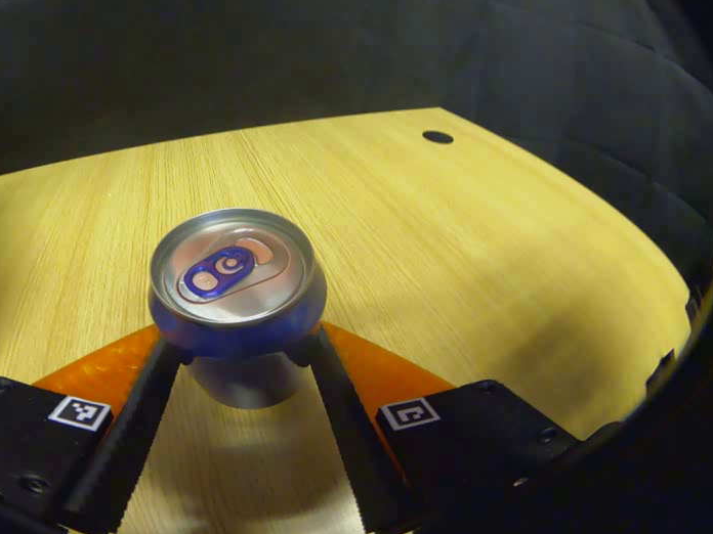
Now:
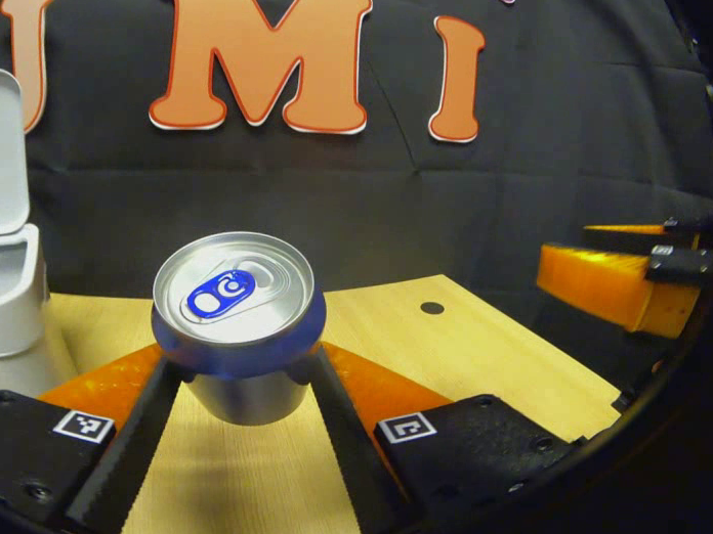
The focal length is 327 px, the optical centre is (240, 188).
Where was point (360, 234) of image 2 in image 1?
[327, 40]
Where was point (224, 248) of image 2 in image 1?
moved
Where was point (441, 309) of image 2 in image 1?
[449, 139]
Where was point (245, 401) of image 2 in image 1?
on the gripper
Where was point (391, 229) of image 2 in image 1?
[368, 36]
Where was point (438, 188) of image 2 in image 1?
out of view
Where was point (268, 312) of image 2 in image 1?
moved
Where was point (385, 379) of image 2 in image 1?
on the gripper
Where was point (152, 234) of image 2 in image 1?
[60, 67]
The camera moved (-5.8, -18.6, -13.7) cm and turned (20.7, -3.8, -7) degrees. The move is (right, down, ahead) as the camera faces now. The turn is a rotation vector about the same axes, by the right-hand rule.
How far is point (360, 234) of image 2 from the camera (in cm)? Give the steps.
Same point in image 1: (327, 40)
Lens distortion: too large to triangulate
Estimated depth ≈ 67.0 cm
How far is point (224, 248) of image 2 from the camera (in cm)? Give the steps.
Same point in image 1: it moved, so can't triangulate
Estimated depth ≈ 11.9 cm
